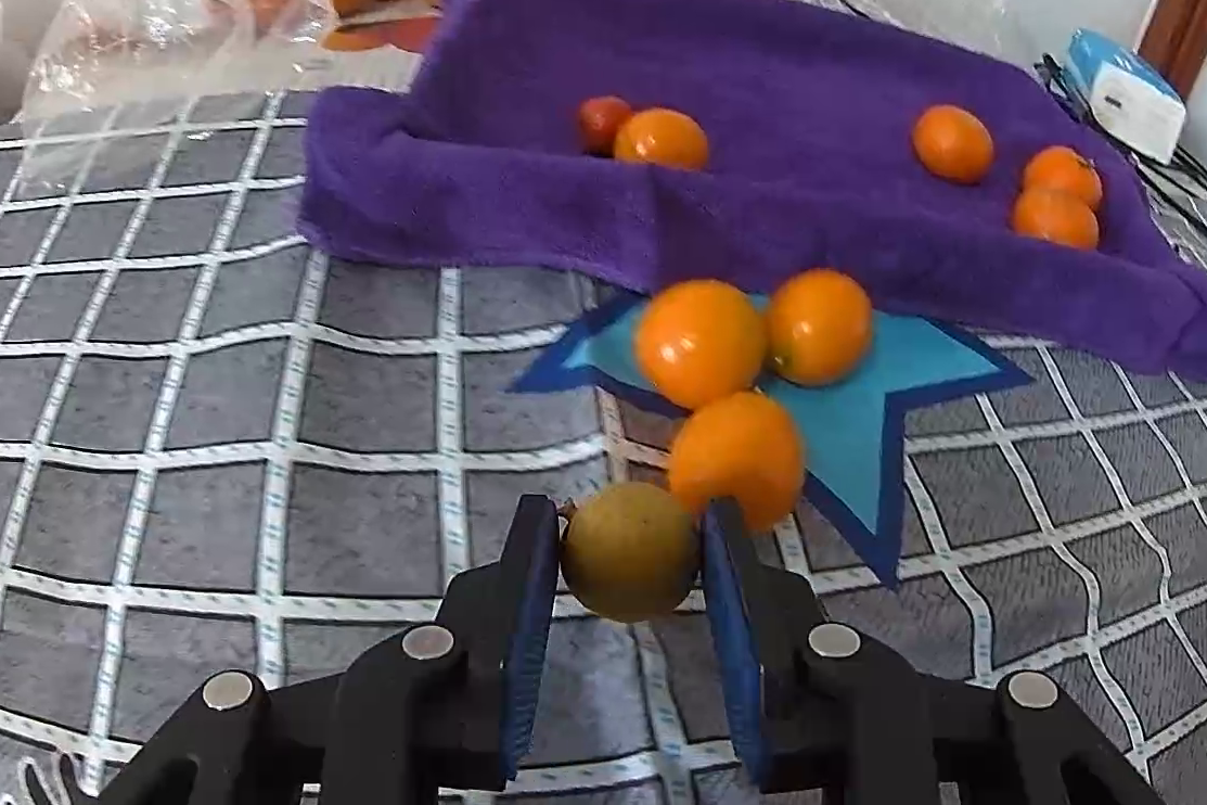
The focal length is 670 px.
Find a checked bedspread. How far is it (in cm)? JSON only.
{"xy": [97, 374], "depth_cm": 15.3}
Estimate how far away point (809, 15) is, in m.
0.336
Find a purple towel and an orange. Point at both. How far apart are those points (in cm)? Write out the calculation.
Purple towel: pixel (801, 114), depth ~ 30.1 cm
Orange: pixel (736, 461), depth ~ 14.2 cm
Difference in the image plane ~ 14.9 cm
Depth difference = 30.1 - 14.2 = 15.9 cm
Straight-line distance = sqrt(difference in the image plane**2 + depth difference**2) = sqrt(14.9**2 + 15.9**2) = 21.8 cm
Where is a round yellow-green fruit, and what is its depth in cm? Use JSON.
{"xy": [630, 550], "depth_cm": 10.7}
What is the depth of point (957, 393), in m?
0.200
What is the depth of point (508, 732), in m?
0.064
